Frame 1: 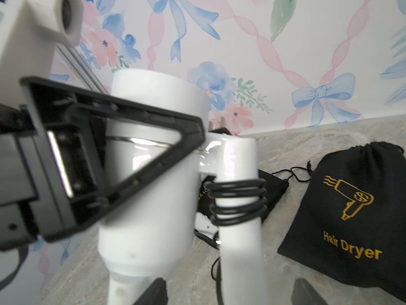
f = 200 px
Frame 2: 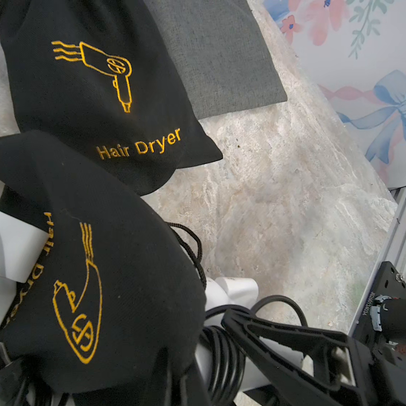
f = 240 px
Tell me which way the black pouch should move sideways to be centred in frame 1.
left

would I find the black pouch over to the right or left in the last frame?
left

